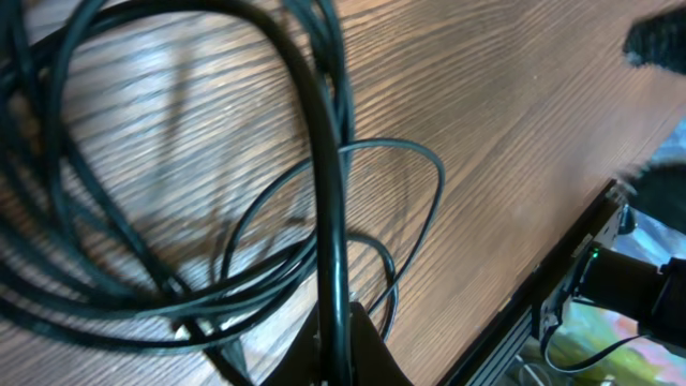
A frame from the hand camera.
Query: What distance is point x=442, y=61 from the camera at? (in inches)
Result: 7.9in
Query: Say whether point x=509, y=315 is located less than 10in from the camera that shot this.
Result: no
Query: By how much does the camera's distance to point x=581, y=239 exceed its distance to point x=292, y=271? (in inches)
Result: 9.5in
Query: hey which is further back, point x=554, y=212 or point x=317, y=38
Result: point x=554, y=212
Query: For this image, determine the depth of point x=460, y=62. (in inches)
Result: 8.3in
